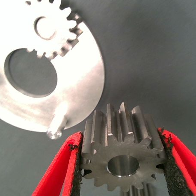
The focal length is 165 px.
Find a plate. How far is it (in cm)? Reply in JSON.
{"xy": [82, 84], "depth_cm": 15.9}
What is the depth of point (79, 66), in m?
0.150
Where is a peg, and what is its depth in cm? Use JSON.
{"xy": [57, 127], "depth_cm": 15.8}
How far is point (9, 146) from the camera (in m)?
0.212
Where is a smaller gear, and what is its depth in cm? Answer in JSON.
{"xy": [122, 159], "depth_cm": 8.6}
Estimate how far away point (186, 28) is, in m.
0.143
